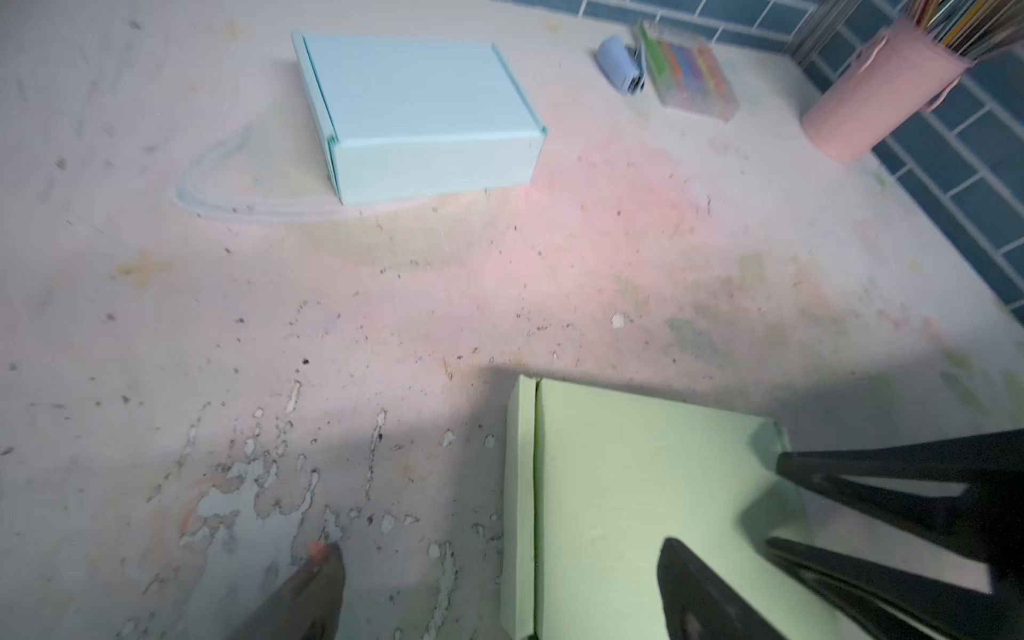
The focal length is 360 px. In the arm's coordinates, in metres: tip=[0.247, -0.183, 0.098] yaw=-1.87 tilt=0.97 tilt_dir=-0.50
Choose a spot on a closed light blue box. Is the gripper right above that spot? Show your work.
Closed light blue box: at (421, 110)
Spot straight below the gripper: (439, 554)
Error right in the picture ≈ -0.036 m
Error up in the picture ≈ 0.246 m
Picture right, in the arm's axes = (cos(yaw), sin(yaw)) = (cos(-1.87), sin(-1.87)) = (-0.295, -0.956)
Picture up, in the arm's axes = (-sin(yaw), cos(yaw)) = (0.956, -0.295)
Move = error right · picture right + error up · picture up = -0.036 · (-0.295, -0.956) + 0.246 · (0.956, -0.295) = (0.246, -0.038) m
New position = tip + move = (0.247, -0.183) + (0.246, -0.038) = (0.493, -0.221) m
Length of the move = √(0.246² + (-0.038)²) = 0.249 m
Lined up (within 0.02 m)? 0.249 ≥ 0.02, so no
